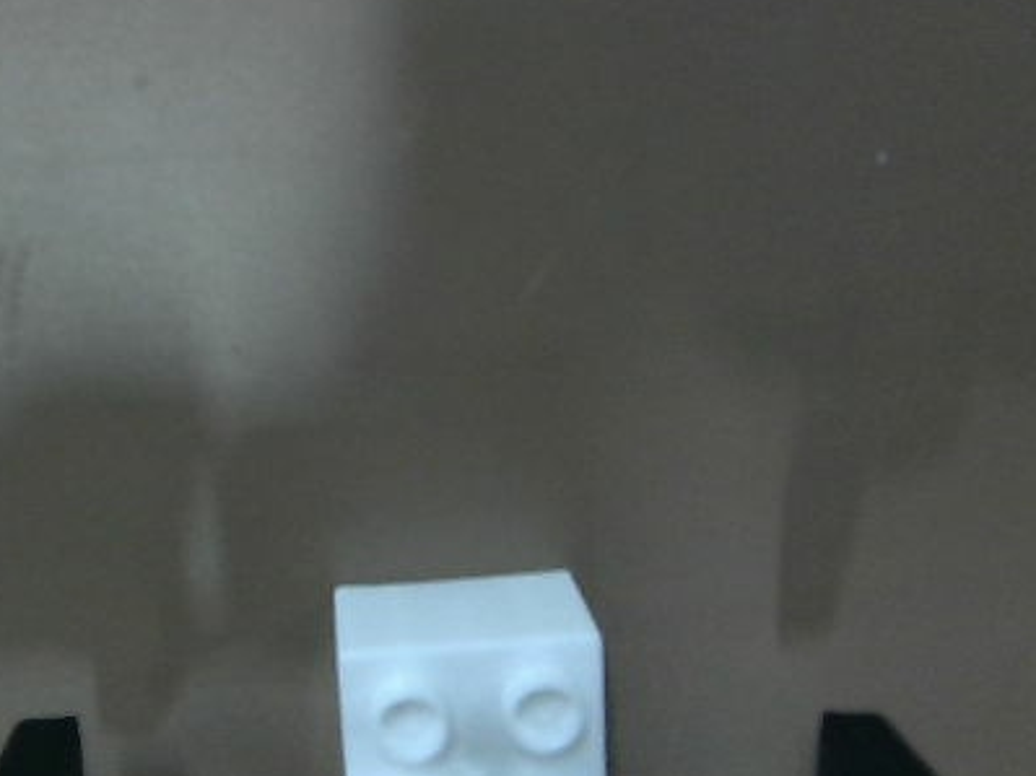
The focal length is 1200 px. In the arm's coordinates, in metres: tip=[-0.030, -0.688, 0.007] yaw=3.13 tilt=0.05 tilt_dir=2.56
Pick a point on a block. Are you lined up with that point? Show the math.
Block: pixel (466, 707)
Where the gripper would land: (456, 729)
Offset right in the image ≈ 0.000 m
Offset up in the image ≈ 0.007 m
Image right, in the arm's axes = (cos(yaw), sin(yaw)) = (cos(3.13), sin(3.13)) = (-1.000, 0.012)
Image up, in the arm's axes = (-sin(yaw), cos(yaw)) = (-0.012, -1.000)
Move = offset right * image right + offset up * image up = 0.000 * (-1.000, 0.012) + 0.007 * (-0.012, -1.000) = (0.000, -0.007) m
New position = tip + move = (-0.030, -0.688) + (0.000, -0.007) = (-0.030, -0.695) m
Length of the move = sqrt(0.000^2 + (-0.007)^2) = 0.007 m
Lined up (within 0.02 m)? 0.007 < 0.02, so yes
